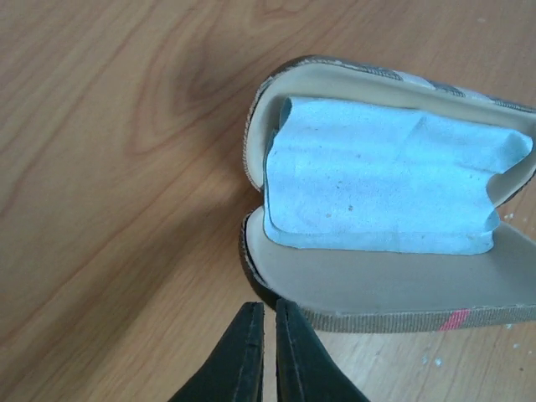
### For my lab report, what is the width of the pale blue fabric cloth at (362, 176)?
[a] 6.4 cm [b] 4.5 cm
a

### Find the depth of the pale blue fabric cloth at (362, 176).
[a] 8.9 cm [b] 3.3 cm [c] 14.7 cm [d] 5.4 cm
c

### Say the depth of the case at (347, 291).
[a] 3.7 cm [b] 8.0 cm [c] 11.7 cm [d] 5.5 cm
c

